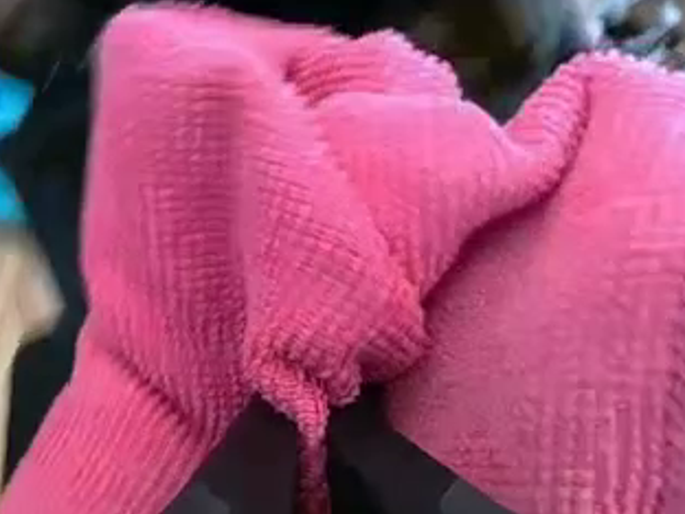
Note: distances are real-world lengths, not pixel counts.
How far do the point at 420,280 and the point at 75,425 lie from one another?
49 millimetres

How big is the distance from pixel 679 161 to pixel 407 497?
0.060 meters

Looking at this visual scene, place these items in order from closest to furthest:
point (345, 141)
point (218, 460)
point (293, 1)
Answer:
point (218, 460) < point (345, 141) < point (293, 1)

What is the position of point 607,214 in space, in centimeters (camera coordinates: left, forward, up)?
(-3.4, 9.9, 0.5)

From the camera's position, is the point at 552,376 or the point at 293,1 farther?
the point at 293,1

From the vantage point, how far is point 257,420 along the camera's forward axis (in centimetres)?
8.6

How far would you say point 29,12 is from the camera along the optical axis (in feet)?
0.420

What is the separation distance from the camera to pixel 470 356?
0.319ft

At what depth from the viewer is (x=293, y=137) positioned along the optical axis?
0.093 meters

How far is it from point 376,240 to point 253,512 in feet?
0.134

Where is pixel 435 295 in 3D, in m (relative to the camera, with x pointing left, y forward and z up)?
(-0.013, 0.103, -0.006)

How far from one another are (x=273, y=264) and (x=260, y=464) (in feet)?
0.087

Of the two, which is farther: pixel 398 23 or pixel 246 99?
pixel 398 23

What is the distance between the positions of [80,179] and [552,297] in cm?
9.2

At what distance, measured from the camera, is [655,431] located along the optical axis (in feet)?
0.298

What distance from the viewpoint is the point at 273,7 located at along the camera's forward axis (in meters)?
0.153

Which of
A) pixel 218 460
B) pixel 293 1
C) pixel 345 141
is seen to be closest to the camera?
pixel 218 460

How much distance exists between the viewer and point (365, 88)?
0.355 ft

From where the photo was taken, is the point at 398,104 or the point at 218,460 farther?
the point at 398,104

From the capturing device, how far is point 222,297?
3.67 inches

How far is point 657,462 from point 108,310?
7.1 centimetres

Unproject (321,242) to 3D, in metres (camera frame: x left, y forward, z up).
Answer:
(0.003, 0.090, 0.002)

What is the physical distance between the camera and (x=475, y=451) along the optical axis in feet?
0.305
